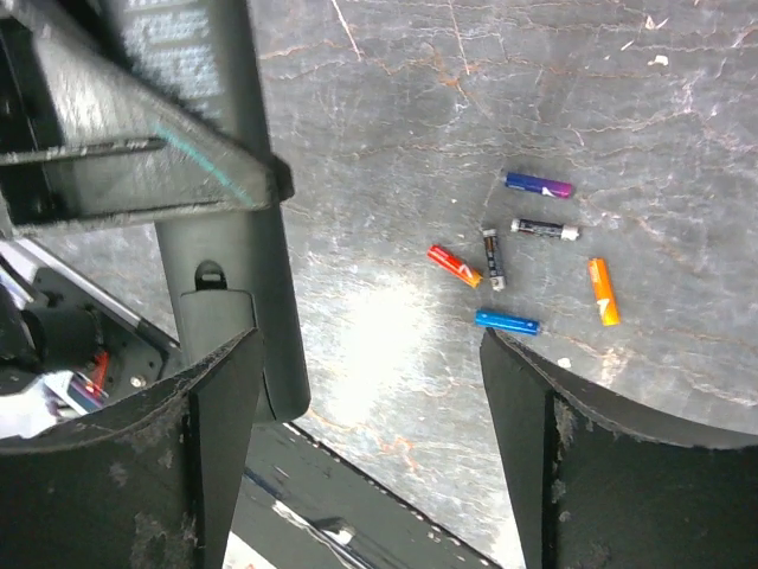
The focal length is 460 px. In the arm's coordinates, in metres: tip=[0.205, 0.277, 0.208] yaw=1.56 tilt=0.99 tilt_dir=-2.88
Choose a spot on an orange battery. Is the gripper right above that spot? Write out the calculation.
Orange battery: pixel (598, 272)
Where the gripper would land: (477, 322)
Error right in the image ~ 0.080 m
Error up in the image ~ 0.032 m
Image right, in the arm's axes = (cos(yaw), sin(yaw)) = (cos(1.56), sin(1.56)) = (0.011, 1.000)
Image up, in the arm's axes = (-sin(yaw), cos(yaw)) = (-1.000, 0.011)
Move = error right * image right + error up * image up = 0.080 * (0.011, 1.000) + 0.032 * (-1.000, 0.011) = (-0.031, 0.080) m
New position = tip + move = (0.205, 0.277) + (-0.031, 0.080) = (0.174, 0.357) m
Distance to move = sqrt((-0.031)**2 + 0.080**2) = 0.086 m
Lined up (within 0.02 m)? 0.086 >= 0.02, so no
